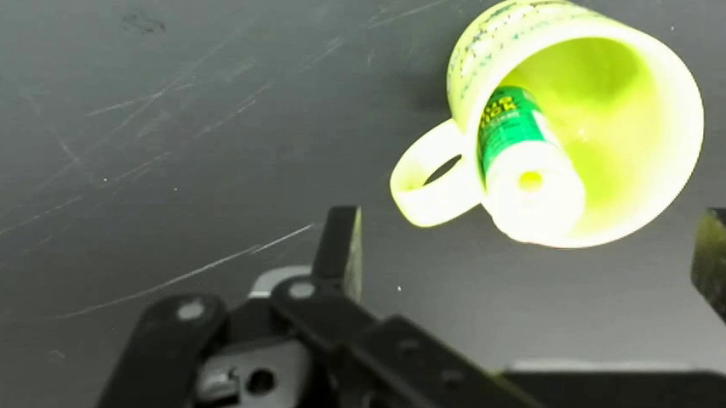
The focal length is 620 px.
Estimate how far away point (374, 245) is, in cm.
35.0
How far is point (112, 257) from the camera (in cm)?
34.5
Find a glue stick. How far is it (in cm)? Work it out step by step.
Position in the image: (534, 201)
Opposite edges: (485, 186), (559, 144)
Size in pixels = sqrt((559 - 485)^2 + (186 - 144)^2) = 85 px
Real size ≈ 2.9 cm
Distance from the camera = focal length * real size / size in pixels = 620 * 2.9 / 85 = 21.2 cm
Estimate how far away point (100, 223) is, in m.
0.34
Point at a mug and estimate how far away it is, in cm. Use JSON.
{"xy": [610, 85], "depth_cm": 29.8}
